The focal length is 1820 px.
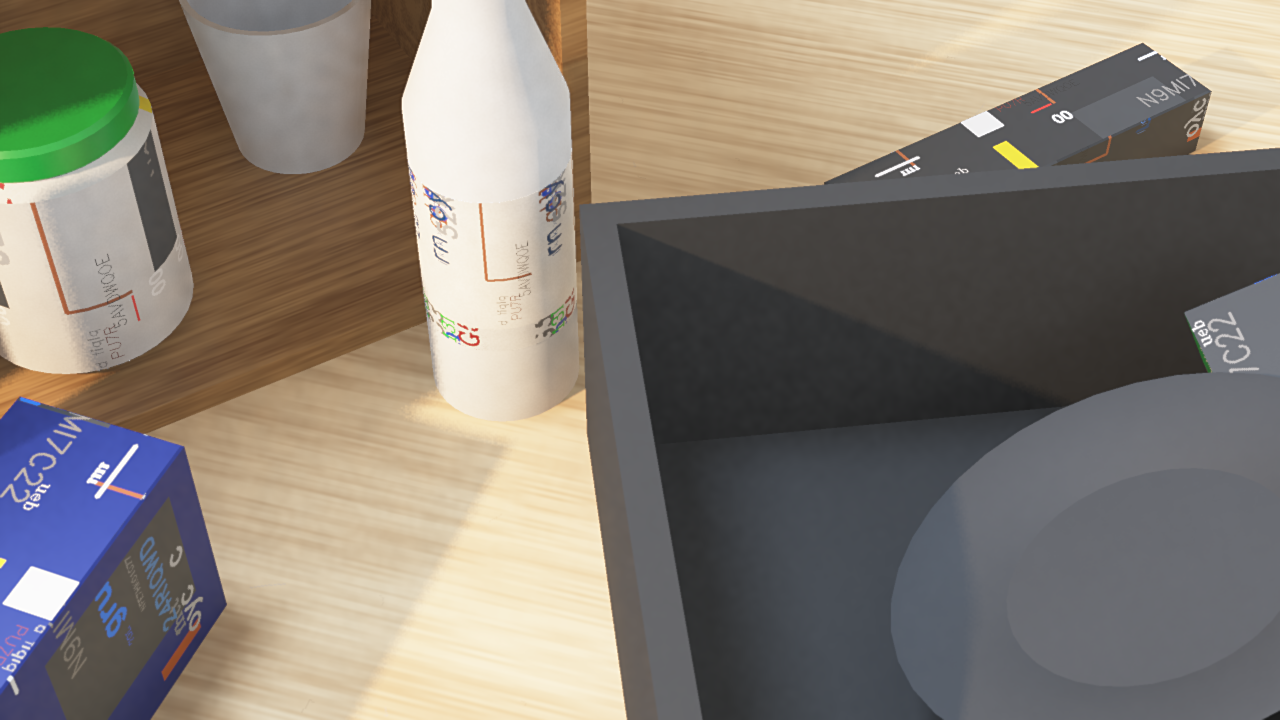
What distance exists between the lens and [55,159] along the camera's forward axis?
2.152 feet

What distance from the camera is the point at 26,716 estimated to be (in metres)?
0.552

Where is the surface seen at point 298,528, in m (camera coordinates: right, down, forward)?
(-0.130, 0.064, 0.691)

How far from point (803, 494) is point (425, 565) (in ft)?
0.480

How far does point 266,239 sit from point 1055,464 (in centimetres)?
35.5

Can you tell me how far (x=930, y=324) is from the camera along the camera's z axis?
0.687 m

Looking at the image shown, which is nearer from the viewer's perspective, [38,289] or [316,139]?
[38,289]

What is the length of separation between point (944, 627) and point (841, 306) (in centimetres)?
13.7

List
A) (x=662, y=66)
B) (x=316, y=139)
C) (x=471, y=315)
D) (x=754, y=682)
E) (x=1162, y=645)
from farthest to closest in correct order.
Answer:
(x=662, y=66), (x=316, y=139), (x=471, y=315), (x=754, y=682), (x=1162, y=645)

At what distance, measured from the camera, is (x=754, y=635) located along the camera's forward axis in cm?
65.3

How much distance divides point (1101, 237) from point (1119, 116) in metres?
0.162

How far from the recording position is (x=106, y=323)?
28.00 inches

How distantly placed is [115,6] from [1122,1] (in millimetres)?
497

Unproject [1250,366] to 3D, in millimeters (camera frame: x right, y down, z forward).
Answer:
(208, 2, 622)

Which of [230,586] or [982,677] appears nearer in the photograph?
[982,677]

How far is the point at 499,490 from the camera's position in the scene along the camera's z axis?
70.4 cm

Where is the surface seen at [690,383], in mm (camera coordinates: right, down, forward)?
(19, 9, 694)

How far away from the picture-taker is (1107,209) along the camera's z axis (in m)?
0.656

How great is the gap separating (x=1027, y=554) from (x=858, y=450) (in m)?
0.115

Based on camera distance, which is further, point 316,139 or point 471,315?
point 316,139

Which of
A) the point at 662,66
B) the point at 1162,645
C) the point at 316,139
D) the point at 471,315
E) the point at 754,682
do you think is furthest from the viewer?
the point at 662,66

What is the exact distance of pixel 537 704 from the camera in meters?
0.636

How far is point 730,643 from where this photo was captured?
0.650m
